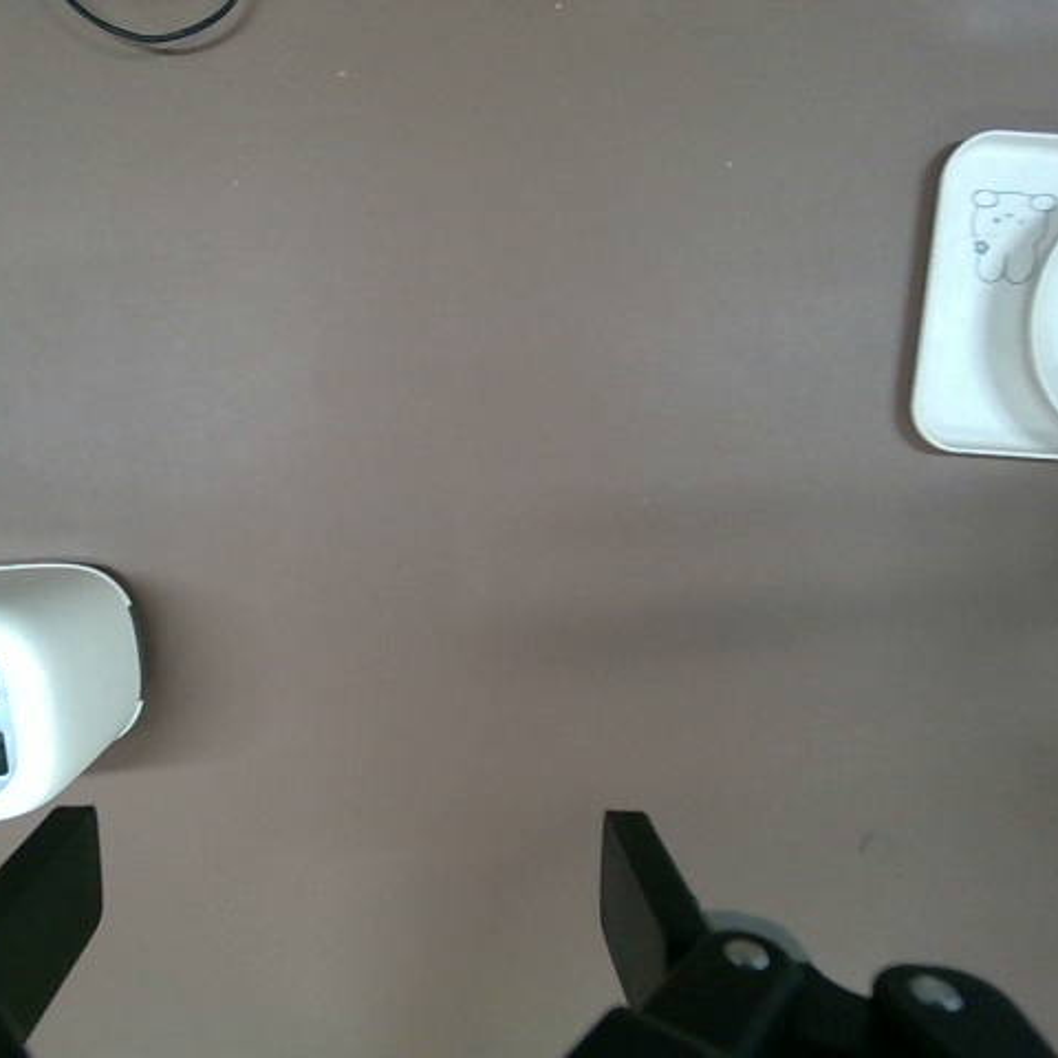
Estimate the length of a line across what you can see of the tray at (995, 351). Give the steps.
Actual size ≈ 22.2 cm
Edge pixels: (1004, 455), (1027, 132)
Size in the image = √((1027 − 1004)² + (455 − 132)²) = 324 px
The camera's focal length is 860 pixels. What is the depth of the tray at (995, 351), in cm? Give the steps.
Distance from the camera = focal length × actual size ÷ size in the image = 860 × 22.2 ÷ 324 = 58.9 cm
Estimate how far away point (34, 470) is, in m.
0.614
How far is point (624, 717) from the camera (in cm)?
63.7
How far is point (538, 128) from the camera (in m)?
0.589
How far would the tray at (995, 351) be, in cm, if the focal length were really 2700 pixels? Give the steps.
Distance from the camera = focal length × actual size ÷ size in the image = 2700 × 22.2 ÷ 324 = 185.0 cm
